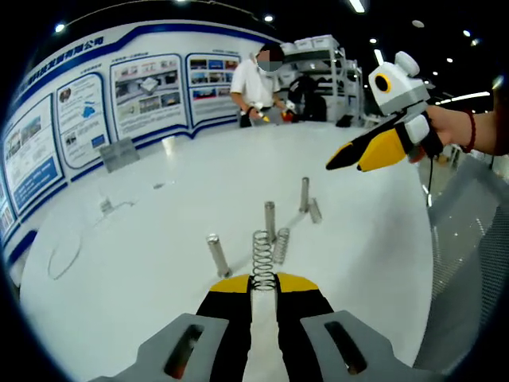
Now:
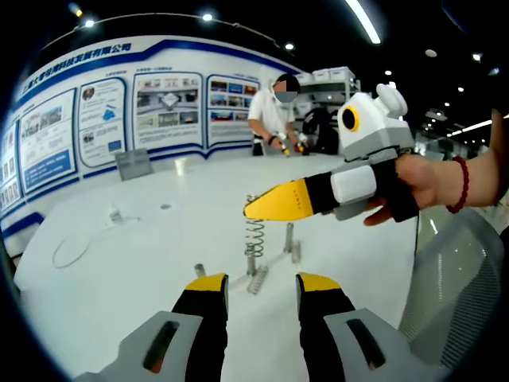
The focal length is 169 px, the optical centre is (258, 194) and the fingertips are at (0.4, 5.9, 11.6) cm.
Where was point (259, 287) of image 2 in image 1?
[283, 254]
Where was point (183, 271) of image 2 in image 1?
[192, 245]
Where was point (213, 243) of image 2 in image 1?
[219, 213]
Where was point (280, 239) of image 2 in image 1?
[292, 199]
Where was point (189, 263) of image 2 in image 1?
[196, 237]
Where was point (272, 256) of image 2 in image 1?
[289, 219]
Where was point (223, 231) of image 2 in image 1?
[227, 199]
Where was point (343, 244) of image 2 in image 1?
[360, 199]
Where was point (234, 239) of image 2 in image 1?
[242, 206]
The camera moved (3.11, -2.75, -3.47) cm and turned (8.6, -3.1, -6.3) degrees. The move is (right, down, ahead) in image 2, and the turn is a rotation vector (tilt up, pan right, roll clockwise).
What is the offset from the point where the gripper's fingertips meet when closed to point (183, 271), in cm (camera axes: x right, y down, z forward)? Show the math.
In image 1: (192, 245)
Lens distortion: too large to triangulate
Depth ~ 23.8 cm
Right of the camera ~ -12.4 cm
Down from the camera ~ 12.7 cm
Offset = (right, down, depth) - fingertips = (-12.4, 12.7, 23.8) - (0.4, 5.9, 11.6) = (-12.8, 6.8, 12.2) cm
Between the fingers? no
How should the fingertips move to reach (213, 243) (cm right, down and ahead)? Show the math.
In image 1: (219, 213)
Lens distortion: too large to triangulate
Depth ~ 31.4 cm
Right of the camera ~ -8.9 cm
Down from the camera ~ 9.6 cm
Offset = (right, down, depth) - fingertips = (-8.9, 9.6, 31.4) - (0.4, 5.9, 11.6) = (-9.3, 3.7, 19.8) cm
Between the fingers? no
